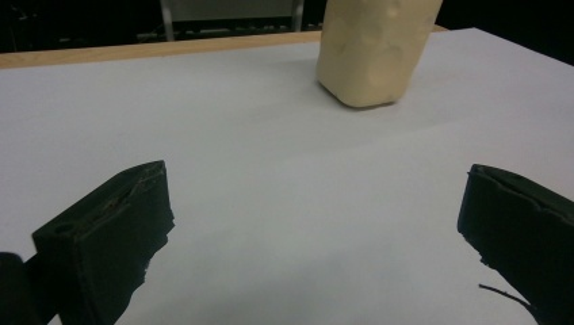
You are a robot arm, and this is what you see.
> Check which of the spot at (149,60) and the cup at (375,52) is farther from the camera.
spot at (149,60)
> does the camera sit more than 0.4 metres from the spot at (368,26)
no
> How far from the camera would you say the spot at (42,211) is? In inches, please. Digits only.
7
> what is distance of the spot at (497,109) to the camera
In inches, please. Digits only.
13
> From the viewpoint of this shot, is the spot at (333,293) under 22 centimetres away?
yes
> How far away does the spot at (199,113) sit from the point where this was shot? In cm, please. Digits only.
28
